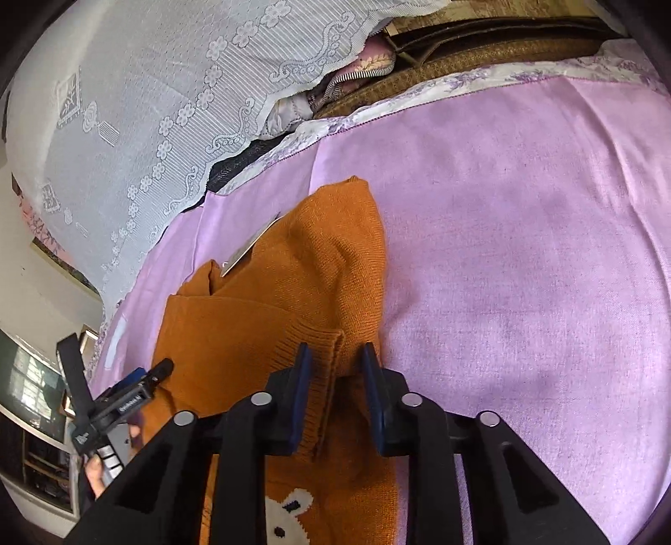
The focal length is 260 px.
Operator: So is the spot at pixel (402, 120) further from the camera than 9.8 centimetres, would you say? Reply YES or NO.
Robot: YES
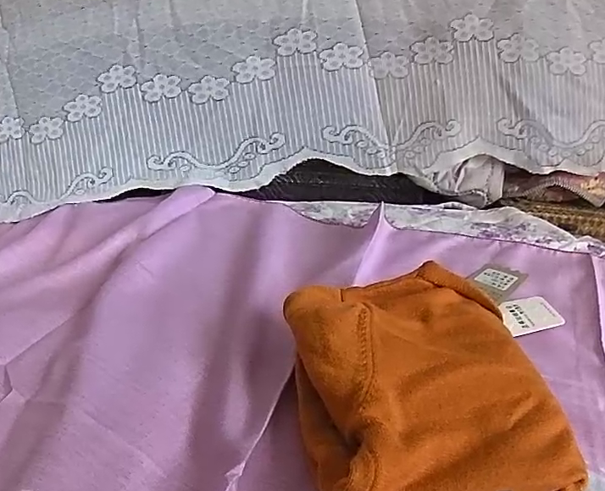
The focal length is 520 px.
Operator: So is the spot at pixel (263, 345) further from the camera than 58 centimetres, would you say? Reply YES or NO.
Robot: NO
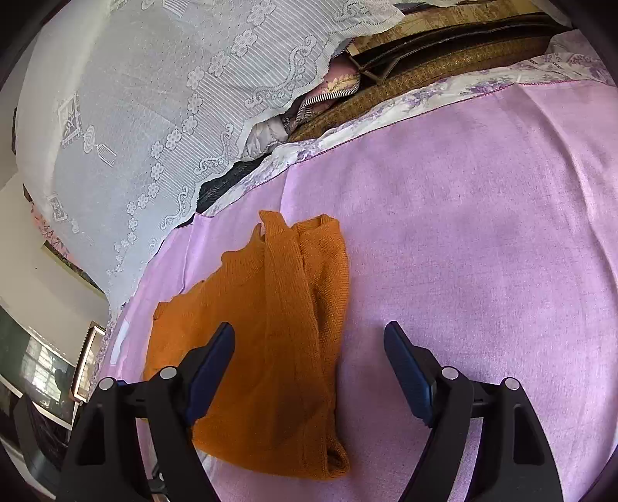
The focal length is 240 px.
Operator: So is the spot at pixel (193, 353) further from the camera than 4 centimetres, would you say? Reply YES or NO.
Robot: YES
